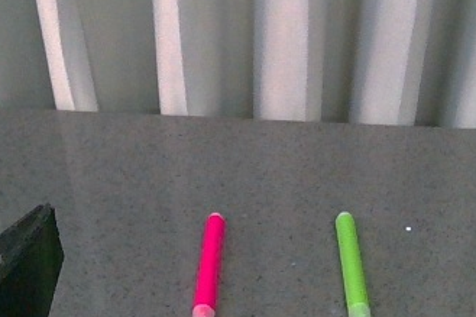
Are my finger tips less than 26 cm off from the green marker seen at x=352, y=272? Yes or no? No.
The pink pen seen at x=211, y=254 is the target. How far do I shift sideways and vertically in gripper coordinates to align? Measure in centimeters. Move the gripper 3.0 cm to the left and 26.2 cm down.
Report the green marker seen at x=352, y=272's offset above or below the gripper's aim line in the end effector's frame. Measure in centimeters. Shift 26.3 cm down.
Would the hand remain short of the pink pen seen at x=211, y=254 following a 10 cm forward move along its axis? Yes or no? Yes.
